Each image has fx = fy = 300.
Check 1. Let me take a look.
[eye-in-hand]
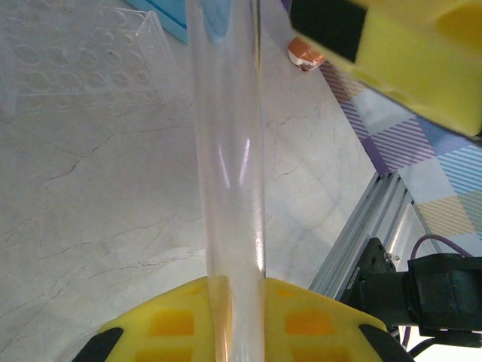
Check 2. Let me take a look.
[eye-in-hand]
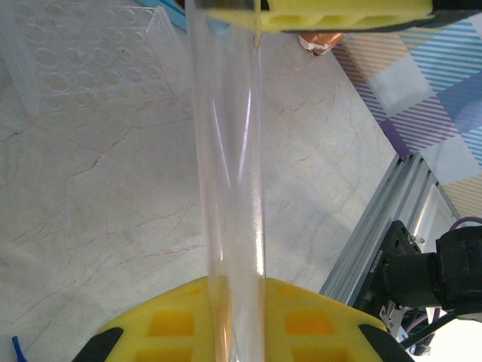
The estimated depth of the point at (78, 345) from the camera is 189 millimeters.
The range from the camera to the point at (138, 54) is 282 millimeters.
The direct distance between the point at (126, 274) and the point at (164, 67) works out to 199 millimeters.
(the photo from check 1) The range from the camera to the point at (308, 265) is 351 millimeters.
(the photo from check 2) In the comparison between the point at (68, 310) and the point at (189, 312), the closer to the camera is the point at (189, 312).
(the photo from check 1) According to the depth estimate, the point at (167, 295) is 77 millimeters from the camera.
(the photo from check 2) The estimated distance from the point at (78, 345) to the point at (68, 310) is 23 millimeters.
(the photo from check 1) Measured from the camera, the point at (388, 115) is 570 millimeters away.
